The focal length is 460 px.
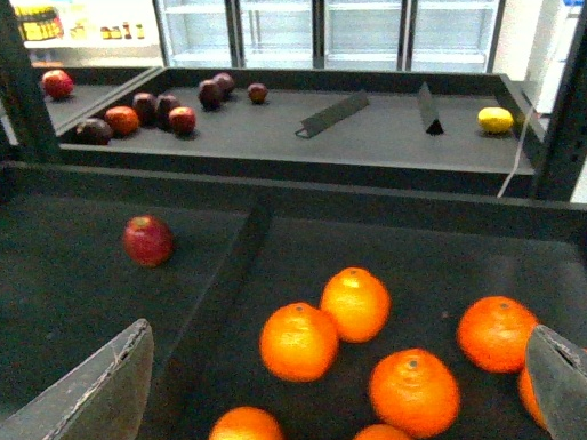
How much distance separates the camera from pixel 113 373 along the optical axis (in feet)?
0.26

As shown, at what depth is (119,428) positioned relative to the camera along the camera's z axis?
8.3cm

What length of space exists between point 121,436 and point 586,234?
87.1 cm

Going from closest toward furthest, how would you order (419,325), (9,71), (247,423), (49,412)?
(49,412) → (247,423) → (419,325) → (9,71)

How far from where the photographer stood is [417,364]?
0.48 metres

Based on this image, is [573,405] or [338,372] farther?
[338,372]

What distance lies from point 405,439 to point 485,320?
0.607ft

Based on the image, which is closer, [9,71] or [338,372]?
[338,372]

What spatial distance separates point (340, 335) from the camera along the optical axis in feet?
1.98

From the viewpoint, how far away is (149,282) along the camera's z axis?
76.0cm

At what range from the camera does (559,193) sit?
87.3cm

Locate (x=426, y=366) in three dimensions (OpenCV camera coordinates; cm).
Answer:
(14.4, 15.8, 48.3)

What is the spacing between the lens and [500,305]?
1.822 ft

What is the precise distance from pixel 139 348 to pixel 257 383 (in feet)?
1.69

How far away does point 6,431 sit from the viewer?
0.07m

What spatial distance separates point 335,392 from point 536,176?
0.62 m

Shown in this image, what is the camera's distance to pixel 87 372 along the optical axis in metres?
0.08

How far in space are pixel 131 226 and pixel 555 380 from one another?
0.78 meters

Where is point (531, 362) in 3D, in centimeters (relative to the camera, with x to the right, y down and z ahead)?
(5.3, 3.2, 9.9)

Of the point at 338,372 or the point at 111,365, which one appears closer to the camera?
the point at 111,365

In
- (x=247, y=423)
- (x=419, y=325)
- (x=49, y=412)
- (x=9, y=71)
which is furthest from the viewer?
(x=9, y=71)

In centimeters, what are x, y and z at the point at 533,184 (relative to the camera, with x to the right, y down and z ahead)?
(47.7, -7.0, 89.2)
